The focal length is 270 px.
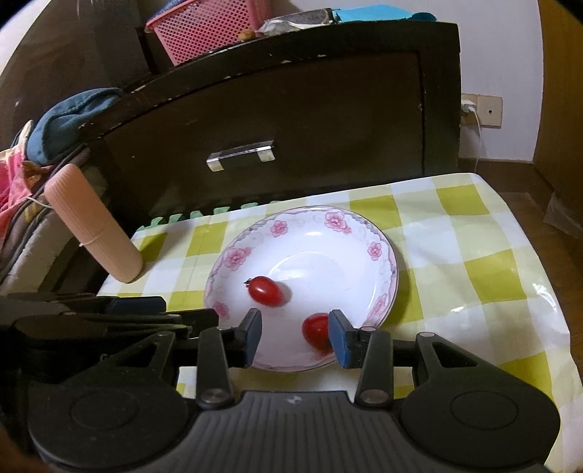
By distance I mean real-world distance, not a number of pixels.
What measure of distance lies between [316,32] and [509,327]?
330mm

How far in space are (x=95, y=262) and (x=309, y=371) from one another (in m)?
0.40

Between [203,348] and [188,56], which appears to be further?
[188,56]

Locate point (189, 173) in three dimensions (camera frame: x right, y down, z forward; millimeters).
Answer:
(-152, -116, 365)

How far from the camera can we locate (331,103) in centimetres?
26.7

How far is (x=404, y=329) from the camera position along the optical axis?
214 mm

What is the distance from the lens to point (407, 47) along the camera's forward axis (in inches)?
7.84

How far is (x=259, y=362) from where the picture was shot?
0.20m

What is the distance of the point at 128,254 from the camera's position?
329 mm

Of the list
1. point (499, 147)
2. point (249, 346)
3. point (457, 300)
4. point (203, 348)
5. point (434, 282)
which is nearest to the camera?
point (203, 348)

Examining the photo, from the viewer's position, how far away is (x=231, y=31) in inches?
14.88

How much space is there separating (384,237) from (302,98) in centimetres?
17.7

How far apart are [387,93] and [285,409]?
0.30 metres

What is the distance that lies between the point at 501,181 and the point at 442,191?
23.89 inches

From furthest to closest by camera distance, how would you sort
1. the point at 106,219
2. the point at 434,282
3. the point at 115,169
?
the point at 115,169
the point at 106,219
the point at 434,282

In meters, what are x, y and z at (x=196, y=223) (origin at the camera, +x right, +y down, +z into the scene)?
(-0.147, -0.045, 0.392)

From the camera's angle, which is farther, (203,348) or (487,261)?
(487,261)

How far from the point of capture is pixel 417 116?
0.844ft

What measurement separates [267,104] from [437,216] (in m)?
0.23

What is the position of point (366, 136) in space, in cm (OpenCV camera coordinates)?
(8.5, -13.7, 29.0)

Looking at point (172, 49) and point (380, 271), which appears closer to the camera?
point (380, 271)

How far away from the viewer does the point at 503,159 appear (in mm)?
602

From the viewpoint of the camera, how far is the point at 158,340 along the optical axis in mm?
81
